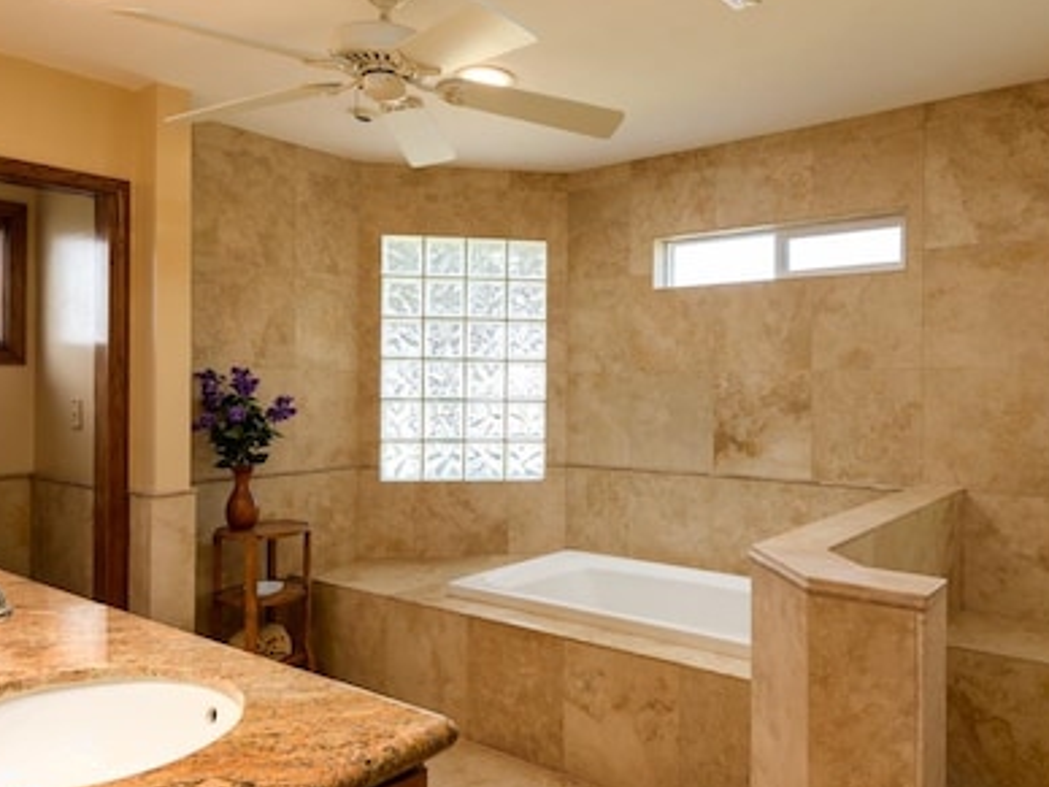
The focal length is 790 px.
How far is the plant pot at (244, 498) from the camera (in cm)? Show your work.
Edges: (242, 465), (242, 531)
Physical size ≈ 26.8 cm
Size in the image = 531 − 465 = 66 px
Distance = focal length × physical size ÷ size in the image = 790 × 26.8 ÷ 66 = 320.8 cm
